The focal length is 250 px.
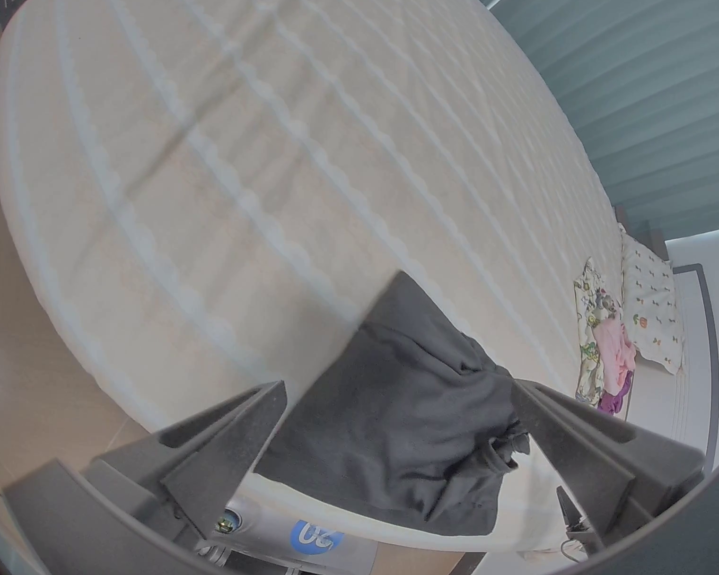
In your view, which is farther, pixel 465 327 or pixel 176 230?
pixel 465 327

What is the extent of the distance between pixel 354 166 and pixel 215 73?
0.160 metres

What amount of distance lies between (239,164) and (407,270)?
0.170 m

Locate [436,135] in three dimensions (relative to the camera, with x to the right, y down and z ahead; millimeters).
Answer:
(95, -194, 268)

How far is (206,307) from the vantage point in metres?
0.154

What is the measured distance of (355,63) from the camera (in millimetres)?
224

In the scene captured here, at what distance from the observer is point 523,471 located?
0.950 ft

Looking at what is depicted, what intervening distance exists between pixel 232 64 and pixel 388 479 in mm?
389

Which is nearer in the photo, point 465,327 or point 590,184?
point 465,327

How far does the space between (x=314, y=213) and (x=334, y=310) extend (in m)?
0.079

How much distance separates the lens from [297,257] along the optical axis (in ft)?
0.609

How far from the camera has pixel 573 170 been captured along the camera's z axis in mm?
546

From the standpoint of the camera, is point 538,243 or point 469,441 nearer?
point 469,441

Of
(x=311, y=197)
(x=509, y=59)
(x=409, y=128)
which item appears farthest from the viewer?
(x=509, y=59)

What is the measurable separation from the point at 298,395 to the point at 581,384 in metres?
0.571

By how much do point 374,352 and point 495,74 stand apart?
655 mm

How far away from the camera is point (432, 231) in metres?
0.247

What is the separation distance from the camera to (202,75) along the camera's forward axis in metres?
0.153

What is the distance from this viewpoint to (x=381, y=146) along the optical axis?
228 mm

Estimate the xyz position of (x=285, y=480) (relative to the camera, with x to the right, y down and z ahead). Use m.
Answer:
(-0.056, 0.137, 0.149)

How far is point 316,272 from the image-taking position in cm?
19.1

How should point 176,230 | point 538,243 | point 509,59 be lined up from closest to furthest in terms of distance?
point 176,230 → point 538,243 → point 509,59

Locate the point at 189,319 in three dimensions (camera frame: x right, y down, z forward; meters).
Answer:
(-0.113, 0.023, 0.149)
